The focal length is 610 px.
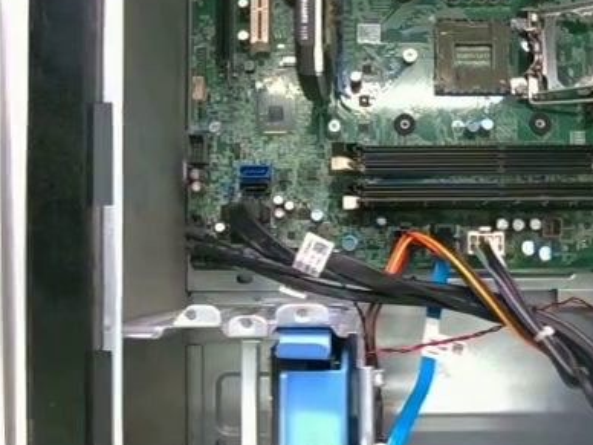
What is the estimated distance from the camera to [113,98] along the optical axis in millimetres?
197

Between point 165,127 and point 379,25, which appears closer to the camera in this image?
point 165,127

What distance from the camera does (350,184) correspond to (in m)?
0.324

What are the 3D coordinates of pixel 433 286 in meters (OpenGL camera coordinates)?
(0.064, -0.030, -0.280)

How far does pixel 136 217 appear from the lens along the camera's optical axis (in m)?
0.262

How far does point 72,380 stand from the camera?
0.185 m

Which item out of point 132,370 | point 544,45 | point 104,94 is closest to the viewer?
point 104,94

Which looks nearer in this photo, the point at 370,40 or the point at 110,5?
the point at 110,5

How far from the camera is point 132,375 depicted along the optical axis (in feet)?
0.862

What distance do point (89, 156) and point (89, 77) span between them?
24 mm

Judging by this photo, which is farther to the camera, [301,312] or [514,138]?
[514,138]

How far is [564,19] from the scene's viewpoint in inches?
13.08

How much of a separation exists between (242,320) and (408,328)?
0.561 ft

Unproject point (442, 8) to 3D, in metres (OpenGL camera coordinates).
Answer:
(0.083, 0.120, -0.341)

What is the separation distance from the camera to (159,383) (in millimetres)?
299

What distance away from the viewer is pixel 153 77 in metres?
0.292

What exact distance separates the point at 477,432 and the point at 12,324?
28.3 centimetres

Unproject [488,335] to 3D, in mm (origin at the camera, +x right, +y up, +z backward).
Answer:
(112, -66, -342)

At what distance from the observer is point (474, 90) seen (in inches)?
13.14

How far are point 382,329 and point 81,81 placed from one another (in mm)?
219

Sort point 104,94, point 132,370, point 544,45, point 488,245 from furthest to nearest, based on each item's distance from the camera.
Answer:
point 544,45 > point 488,245 > point 132,370 > point 104,94

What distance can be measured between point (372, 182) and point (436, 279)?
6.7 cm

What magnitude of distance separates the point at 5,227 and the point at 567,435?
355 mm
